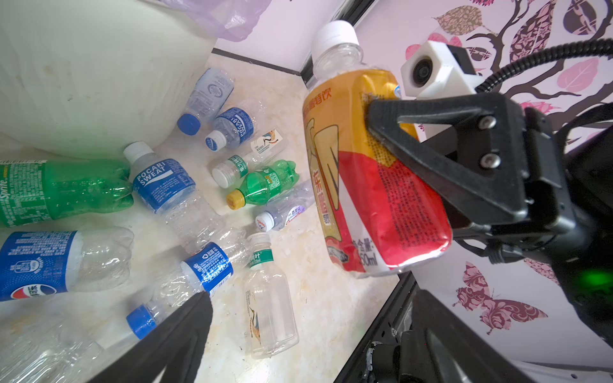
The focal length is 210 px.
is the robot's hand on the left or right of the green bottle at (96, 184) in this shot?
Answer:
Right.
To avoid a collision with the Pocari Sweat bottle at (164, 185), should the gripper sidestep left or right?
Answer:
Right.
